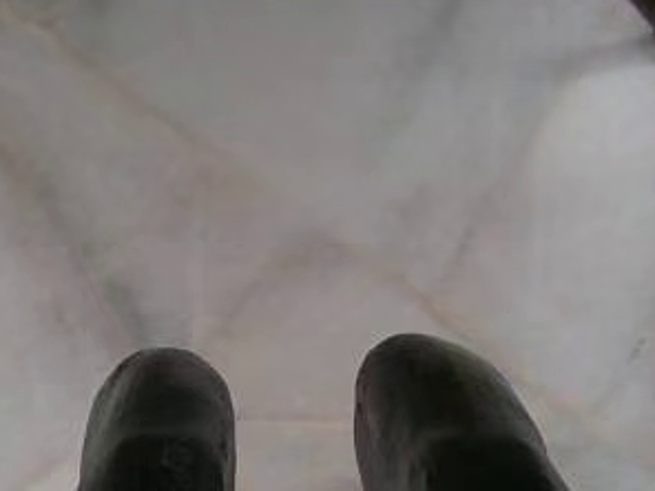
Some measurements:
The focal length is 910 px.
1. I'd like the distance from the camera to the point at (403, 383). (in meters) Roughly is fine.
0.09 meters
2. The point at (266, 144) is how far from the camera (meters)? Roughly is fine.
0.68 meters
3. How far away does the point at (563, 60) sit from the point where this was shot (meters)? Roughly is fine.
0.71 meters
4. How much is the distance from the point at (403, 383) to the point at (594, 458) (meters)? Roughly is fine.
0.60 meters
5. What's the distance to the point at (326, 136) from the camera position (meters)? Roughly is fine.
0.69 meters
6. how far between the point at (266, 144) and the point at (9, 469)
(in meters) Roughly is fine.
0.30 meters
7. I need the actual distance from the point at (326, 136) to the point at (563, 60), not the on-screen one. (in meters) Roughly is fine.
0.18 meters
